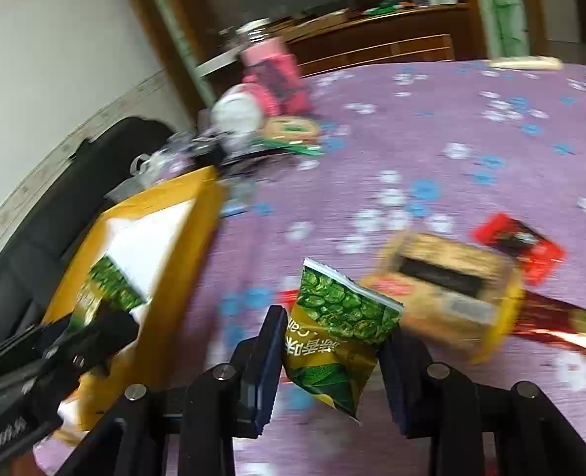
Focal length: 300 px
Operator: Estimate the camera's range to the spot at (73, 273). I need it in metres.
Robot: 0.348
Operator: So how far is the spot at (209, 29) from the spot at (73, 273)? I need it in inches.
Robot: 56.9
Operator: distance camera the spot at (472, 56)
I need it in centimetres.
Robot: 80.9
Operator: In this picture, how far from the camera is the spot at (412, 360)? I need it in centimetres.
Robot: 7.8
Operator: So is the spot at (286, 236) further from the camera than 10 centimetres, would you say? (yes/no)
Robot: yes
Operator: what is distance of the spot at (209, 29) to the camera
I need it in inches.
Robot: 49.2
